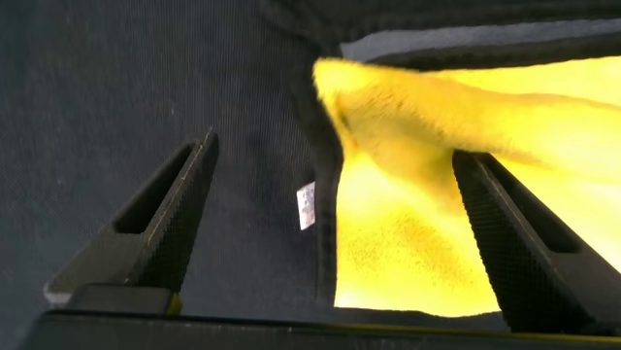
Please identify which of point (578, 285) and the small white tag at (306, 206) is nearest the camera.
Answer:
Point (578, 285)
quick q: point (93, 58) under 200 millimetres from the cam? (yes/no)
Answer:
Yes
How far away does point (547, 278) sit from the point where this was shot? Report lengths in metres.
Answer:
0.070 metres
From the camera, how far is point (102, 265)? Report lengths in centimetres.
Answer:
6.7 centimetres
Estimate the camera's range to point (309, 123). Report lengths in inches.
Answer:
6.2 inches
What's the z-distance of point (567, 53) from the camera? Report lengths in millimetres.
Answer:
131 millimetres
